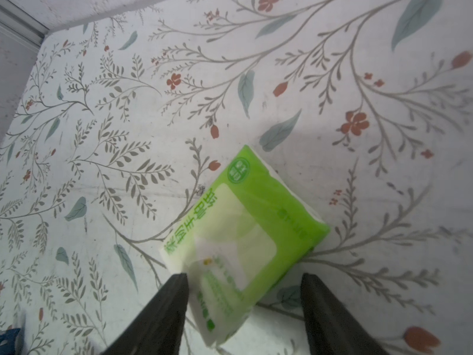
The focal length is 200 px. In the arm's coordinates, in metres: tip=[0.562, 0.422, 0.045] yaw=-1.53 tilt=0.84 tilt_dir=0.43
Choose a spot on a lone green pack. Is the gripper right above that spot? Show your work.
Lone green pack: pixel (248, 221)
Where the gripper would land: (244, 287)
Error right in the picture ~ 0.008 m
Error up in the picture ~ 0.028 m
Picture right, in the arm's axes = (cos(yaw), sin(yaw)) = (cos(-1.53), sin(-1.53)) = (0.041, -0.999)
Picture up, in the arm's axes = (-sin(yaw), cos(yaw)) = (0.999, 0.041)
Move = error right * picture right + error up * picture up = 0.008 * (0.041, -0.999) + 0.028 * (0.999, 0.041) = (0.028, -0.007) m
Goal = tip + move = (0.562, 0.422) + (0.028, -0.007) = (0.590, 0.415) m
Length of the move = sqrt(0.028**2 + (-0.007)**2) = 0.029 m
Lined up (within 0.02 m)? 0.029 >= 0.02, so no
